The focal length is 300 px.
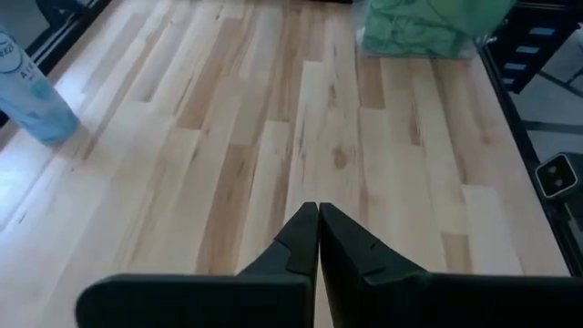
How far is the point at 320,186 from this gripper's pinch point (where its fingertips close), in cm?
26.4

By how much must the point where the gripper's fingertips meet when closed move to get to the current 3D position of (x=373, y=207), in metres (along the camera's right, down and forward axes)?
(0.086, 0.030, 0.248)

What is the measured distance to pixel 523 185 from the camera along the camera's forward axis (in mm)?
380

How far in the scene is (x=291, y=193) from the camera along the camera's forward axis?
365 mm

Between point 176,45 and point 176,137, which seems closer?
point 176,137

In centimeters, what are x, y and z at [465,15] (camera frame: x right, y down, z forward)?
(26.8, -23.4, 45.3)

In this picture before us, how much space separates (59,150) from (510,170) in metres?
0.606

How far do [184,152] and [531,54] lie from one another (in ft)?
2.521

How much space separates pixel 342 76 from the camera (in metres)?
0.489

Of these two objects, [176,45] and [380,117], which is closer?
[380,117]

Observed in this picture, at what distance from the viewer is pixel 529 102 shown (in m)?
1.701

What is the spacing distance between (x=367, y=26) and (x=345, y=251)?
511 millimetres

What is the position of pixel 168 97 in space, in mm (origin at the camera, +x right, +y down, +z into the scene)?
(-192, -107, 453)

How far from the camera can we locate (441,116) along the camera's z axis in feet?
1.456

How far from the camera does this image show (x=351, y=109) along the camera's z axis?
0.447m

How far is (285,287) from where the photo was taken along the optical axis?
35mm

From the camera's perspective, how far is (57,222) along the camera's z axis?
13.22 inches

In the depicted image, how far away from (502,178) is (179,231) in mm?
412

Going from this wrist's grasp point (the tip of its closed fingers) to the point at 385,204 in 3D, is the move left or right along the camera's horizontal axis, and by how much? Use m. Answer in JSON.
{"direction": "right", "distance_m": 0.102}

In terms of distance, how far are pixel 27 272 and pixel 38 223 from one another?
0.185ft

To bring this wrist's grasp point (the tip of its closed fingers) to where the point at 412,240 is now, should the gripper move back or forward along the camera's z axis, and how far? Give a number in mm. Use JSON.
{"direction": "forward", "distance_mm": 226}

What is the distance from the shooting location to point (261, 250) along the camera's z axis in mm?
326

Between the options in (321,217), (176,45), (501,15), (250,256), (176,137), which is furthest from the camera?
(176,45)

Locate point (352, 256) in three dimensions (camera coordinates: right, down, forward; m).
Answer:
(0.013, 0.020, 0.067)

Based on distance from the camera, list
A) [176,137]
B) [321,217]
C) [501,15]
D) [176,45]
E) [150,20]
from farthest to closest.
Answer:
[150,20] → [176,45] → [501,15] → [176,137] → [321,217]

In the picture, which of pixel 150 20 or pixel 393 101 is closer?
pixel 393 101

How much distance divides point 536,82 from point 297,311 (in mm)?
2368
